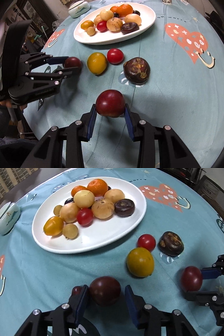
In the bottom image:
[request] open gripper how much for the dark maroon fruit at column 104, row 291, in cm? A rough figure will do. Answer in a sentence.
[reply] The dark maroon fruit at column 104, row 291 is roughly 4 centimetres across.
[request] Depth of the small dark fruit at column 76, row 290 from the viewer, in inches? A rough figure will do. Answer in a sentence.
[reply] From where the picture was taken, the small dark fruit at column 76, row 290 is about 5 inches away.
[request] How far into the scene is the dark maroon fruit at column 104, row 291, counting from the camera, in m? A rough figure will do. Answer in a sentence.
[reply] The dark maroon fruit at column 104, row 291 has a depth from the camera of 0.11 metres.
